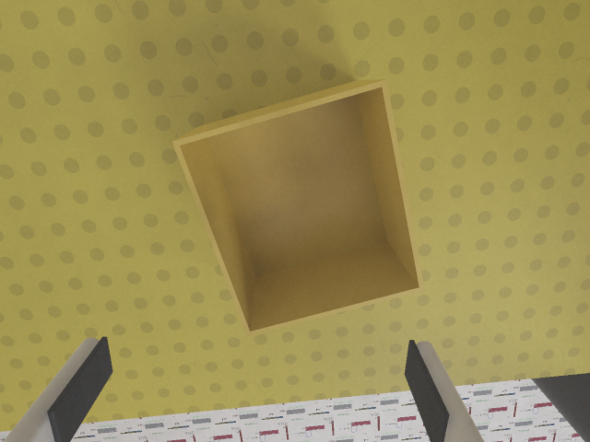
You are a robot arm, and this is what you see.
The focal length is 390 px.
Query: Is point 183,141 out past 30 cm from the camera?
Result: No.
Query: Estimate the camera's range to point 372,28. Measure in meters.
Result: Roughly 0.213 m.
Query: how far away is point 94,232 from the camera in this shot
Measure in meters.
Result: Roughly 0.247 m.
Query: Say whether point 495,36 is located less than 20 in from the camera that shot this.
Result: Yes.
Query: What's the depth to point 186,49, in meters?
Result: Roughly 0.213 m.
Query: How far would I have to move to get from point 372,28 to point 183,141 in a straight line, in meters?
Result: Roughly 0.125 m.
